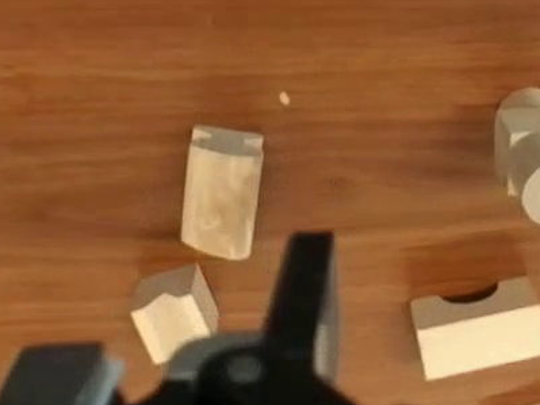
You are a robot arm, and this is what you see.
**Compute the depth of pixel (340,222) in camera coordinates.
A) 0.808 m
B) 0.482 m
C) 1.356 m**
B)

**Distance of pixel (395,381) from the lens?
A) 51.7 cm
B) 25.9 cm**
A)

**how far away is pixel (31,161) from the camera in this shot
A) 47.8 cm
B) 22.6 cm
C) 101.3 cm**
A)

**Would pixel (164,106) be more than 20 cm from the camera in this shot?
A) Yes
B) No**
A)

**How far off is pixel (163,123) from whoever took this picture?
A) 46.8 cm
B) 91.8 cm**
A)

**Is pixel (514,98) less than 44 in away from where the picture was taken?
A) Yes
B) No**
A)

